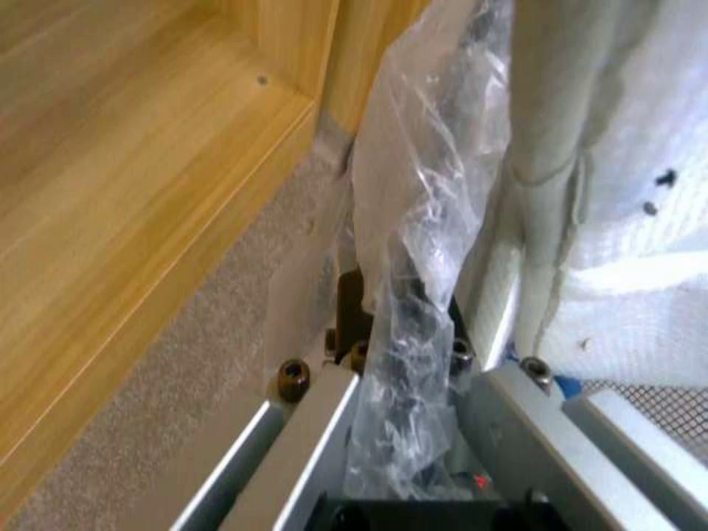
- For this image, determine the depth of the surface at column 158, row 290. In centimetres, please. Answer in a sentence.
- Relative to the camera, the surface at column 158, row 290 sits at a depth of 39.3cm.
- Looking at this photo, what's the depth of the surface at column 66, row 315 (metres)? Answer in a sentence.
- The camera is separated from the surface at column 66, row 315 by 0.351m.
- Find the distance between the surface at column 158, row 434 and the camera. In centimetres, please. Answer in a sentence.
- The camera is separated from the surface at column 158, row 434 by 41.7cm.
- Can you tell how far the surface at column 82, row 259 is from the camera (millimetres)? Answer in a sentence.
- Relative to the camera, the surface at column 82, row 259 sits at a depth of 372mm.
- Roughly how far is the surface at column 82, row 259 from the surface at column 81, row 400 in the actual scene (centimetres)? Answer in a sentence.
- The distance from the surface at column 82, row 259 to the surface at column 81, row 400 is 10.9cm.
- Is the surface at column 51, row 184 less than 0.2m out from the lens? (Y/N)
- N
